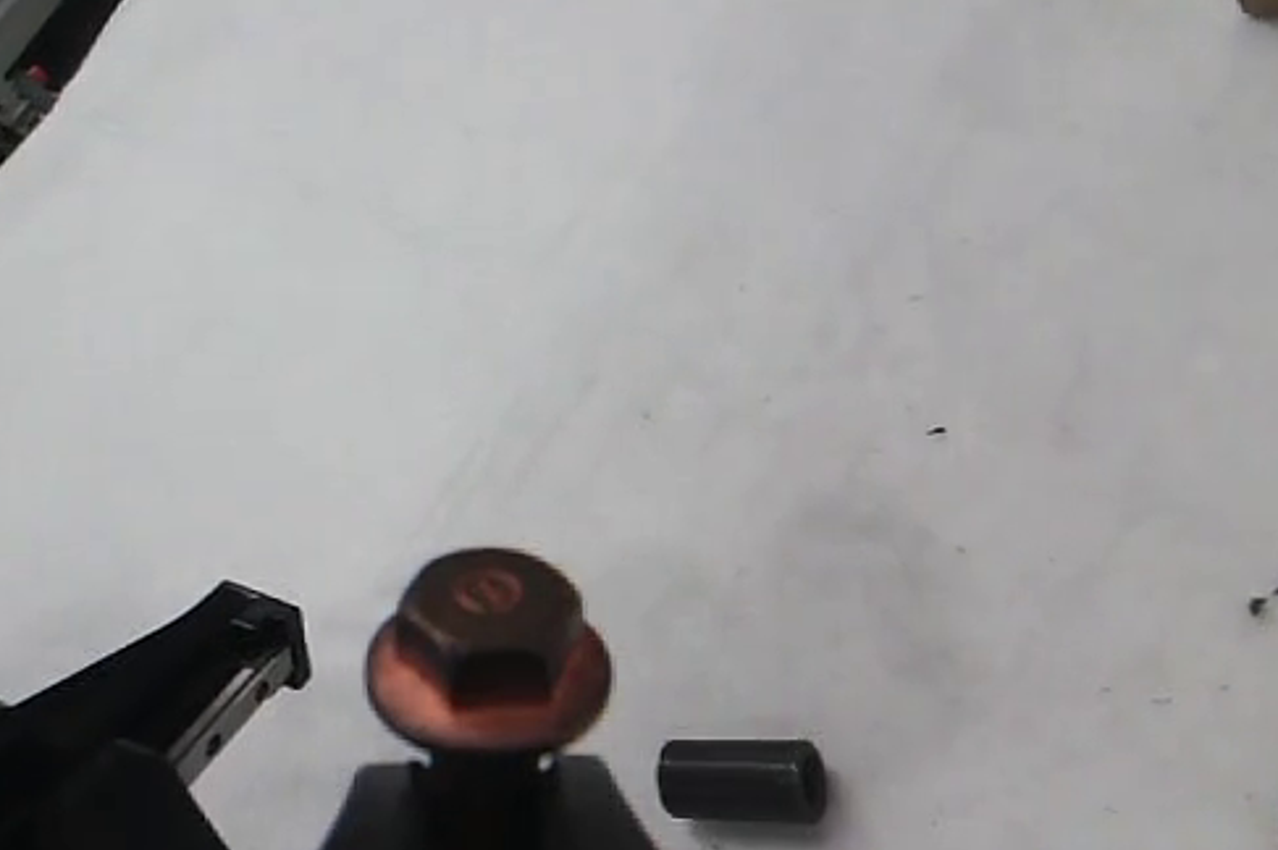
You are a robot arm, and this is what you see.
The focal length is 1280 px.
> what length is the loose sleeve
Best guess, 4 centimetres.
